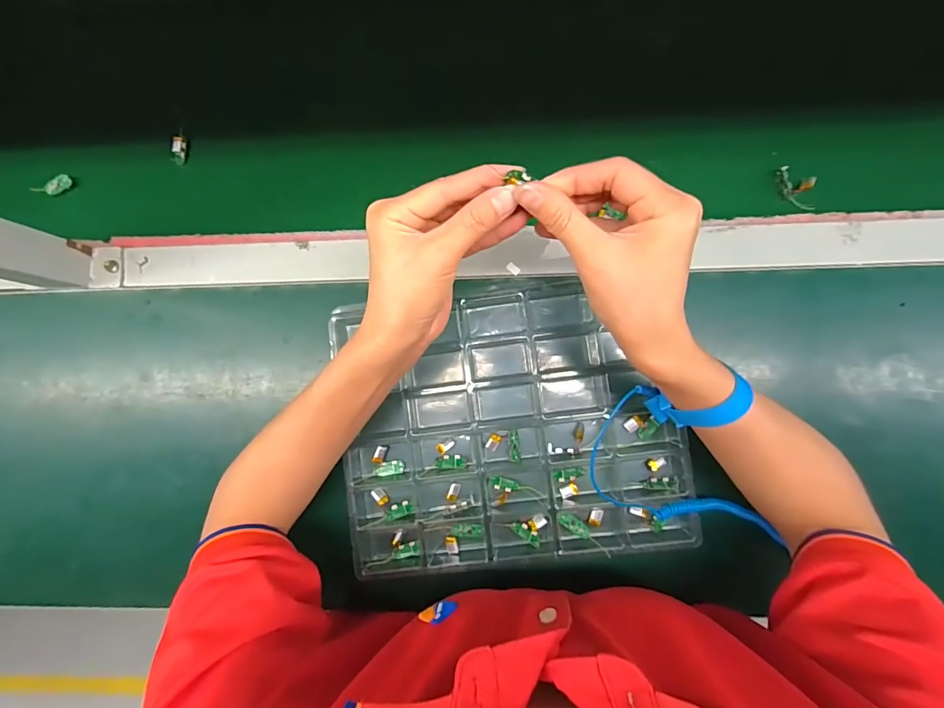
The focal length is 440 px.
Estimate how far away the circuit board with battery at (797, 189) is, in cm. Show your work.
Endpoints: (775, 170), (813, 210)
True span: about 5.0 cm
Apparent span = sqrt((813 - 775)^2 + (210 - 170)^2) = 55 px
Depth = focal length * true span / apparent span = 440 * 5.0 / 55 = 40.0 cm
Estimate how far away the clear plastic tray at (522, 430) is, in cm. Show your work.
Endpoints: (342, 460), (690, 460)
True span: about 30.4 cm
Apparent span = 690 - 342 = 348 px
Depth = focal length * true span / apparent span = 440 * 30.4 / 348 = 38.4 cm
